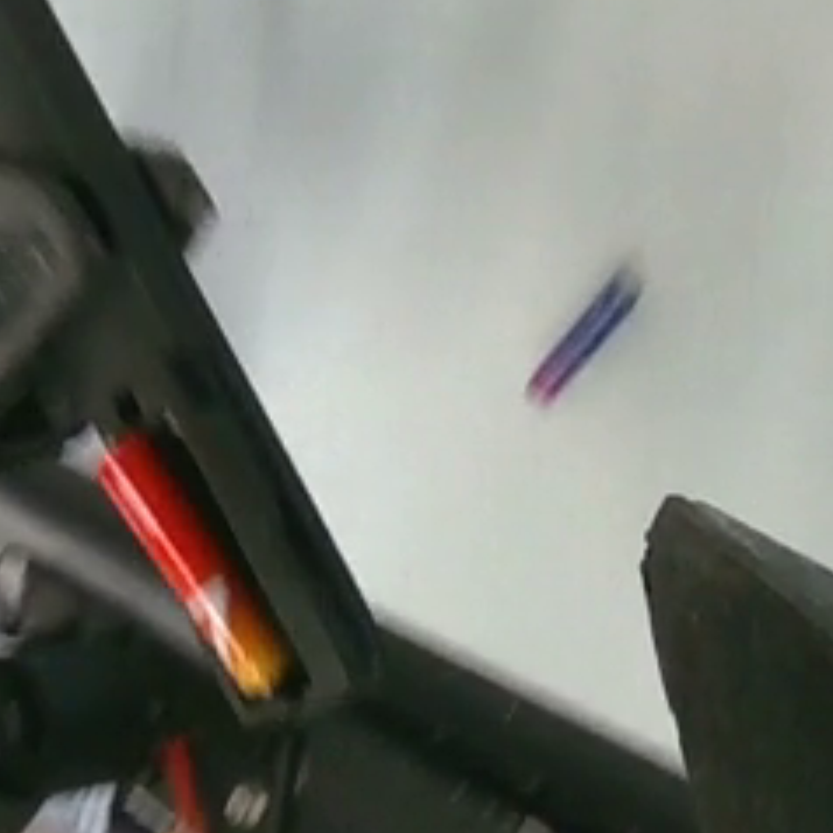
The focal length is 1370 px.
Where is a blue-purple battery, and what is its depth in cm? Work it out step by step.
Location: (614, 302)
Endpoints: (533, 400), (633, 278)
Apparent span = √((633 − 533)² + (400 − 278)²) = 158 px
Actual span ≈ 4.8 cm
Distance = focal length × actual span / apparent span = 1370 × 4.8 / 158 = 41.6 cm
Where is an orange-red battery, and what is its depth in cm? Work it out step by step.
Location: (141, 484)
Endpoints: (114, 441), (275, 686)
Apparent span = √((275 − 114)² + (686 − 441)²) = 293 px
Actual span ≈ 4.5 cm
Distance = focal length × actual span / apparent span = 1370 × 4.5 / 293 = 21.0 cm
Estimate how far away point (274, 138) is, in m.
0.527
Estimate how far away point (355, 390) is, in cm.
49.1
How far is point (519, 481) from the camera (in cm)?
43.1
